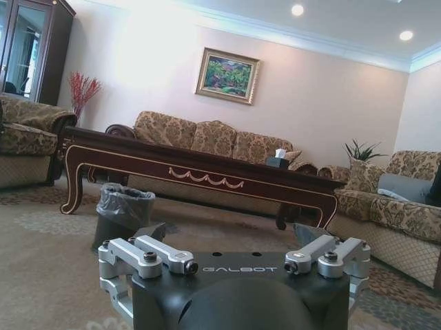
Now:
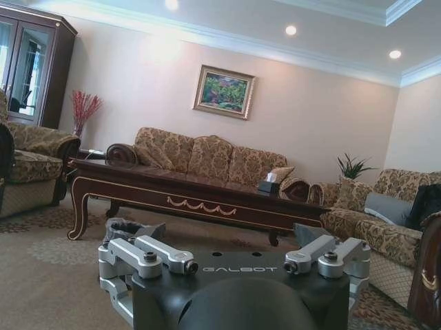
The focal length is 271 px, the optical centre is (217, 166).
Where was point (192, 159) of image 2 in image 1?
[194, 144]
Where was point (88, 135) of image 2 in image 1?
[87, 120]
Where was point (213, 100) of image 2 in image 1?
[216, 84]
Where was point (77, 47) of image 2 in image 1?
[75, 29]
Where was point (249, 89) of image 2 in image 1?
[253, 73]
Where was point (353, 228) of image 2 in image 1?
[368, 207]
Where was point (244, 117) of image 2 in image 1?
[248, 102]
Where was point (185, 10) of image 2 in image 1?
out of view
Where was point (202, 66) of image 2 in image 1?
[205, 49]
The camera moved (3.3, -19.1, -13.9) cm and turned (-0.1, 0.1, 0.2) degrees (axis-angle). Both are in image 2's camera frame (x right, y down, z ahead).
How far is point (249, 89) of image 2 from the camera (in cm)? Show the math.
Same point in image 1: (253, 73)
Lens distortion: small
With the camera's turn undone = (253, 73) rotated by (0.1, -0.1, -0.2) degrees = (252, 72)
Parallax in y = 72 - 89 = -17 px
Pixels from centre = 72 - 166 = -94 px
Depth = (focal length * move down - pixels from centre * move ahead) / parallax = (271 * (-19.1) - (-94) * (-13.9)) / (-17) = (-5176.1 - 1306.6) / (-17) = -6482.7 / (-17) = 381.3 cm
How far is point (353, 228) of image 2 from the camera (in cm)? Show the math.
Same point in image 1: (368, 207)
Lens distortion: small
With the camera's turn undone = (368, 207) rotated by (0.1, -0.1, -0.2) degrees = (367, 206)
Parallax in y = 206 - 228 = -22 px
Pixels from centre = 206 - 166 = 40 px
Depth = (focal length * move down - pixels from centre * move ahead) / parallax = (271 * (-19.1) - 40 * (-13.9)) / (-22) = (-5176.1 - (-556)) / (-22) = -4620.1 / (-22) = 210.0 cm
